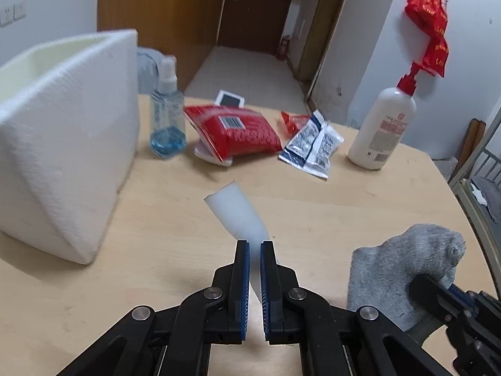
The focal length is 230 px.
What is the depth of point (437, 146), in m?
1.65
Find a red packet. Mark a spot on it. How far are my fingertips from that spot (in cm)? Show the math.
Where the fingertips would meet: pixel (253, 248), depth ≈ 13.1 cm
Red packet: pixel (232, 134), depth ≈ 25.8 cm
Ahead = object depth - fingertip depth = 25.8 - 13.1 = 12.7 cm
Right of the fingertips ≈ -2.3 cm
Down from the fingertips ≈ -9.5 cm
Distance = sqrt(ahead^2 + right^2 + down^2) = sqrt(12.7^2 + (-2.3)^2 + (-9.5)^2) = 16.0 cm
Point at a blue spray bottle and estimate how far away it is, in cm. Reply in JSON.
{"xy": [167, 117], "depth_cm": 25.3}
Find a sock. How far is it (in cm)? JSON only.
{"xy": [402, 264], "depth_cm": 12.6}
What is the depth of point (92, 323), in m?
0.14
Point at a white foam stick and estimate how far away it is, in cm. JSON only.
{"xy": [237, 214], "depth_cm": 12.9}
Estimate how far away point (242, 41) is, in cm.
330.5
